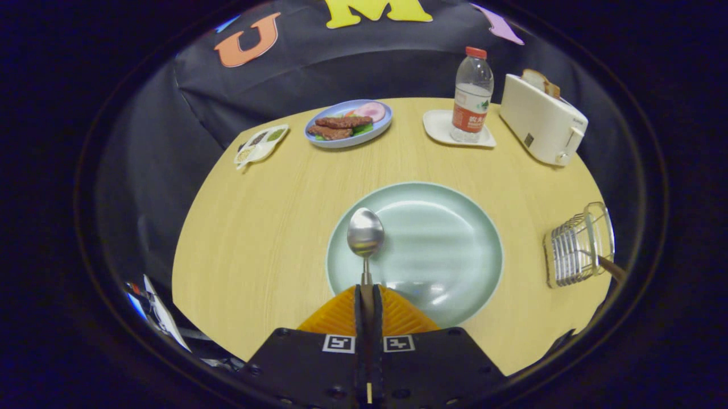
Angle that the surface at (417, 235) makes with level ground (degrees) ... 2
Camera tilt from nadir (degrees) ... 33
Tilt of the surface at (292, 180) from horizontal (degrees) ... 0
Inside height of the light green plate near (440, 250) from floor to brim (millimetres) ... 21
